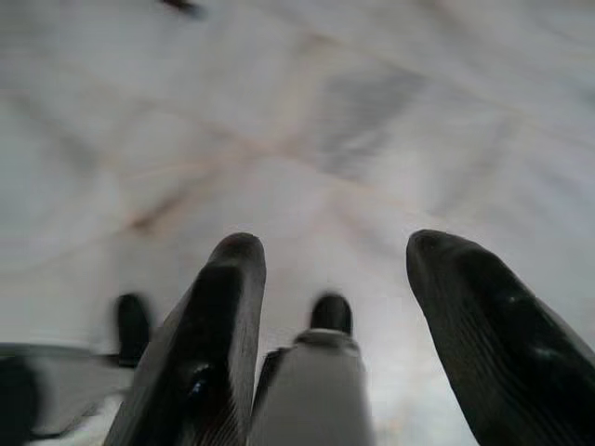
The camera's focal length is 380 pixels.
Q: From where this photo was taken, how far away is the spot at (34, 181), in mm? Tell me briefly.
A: Seen from the camera, the spot at (34, 181) lies at a depth of 766 mm.
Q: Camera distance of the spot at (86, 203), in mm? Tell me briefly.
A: Relative to the camera, the spot at (86, 203) sits at a depth of 750 mm.
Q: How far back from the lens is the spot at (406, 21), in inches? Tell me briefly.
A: The spot at (406, 21) has a depth from the camera of 30.5 in.
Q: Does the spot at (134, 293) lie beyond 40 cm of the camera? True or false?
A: True
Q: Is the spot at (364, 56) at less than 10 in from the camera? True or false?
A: False
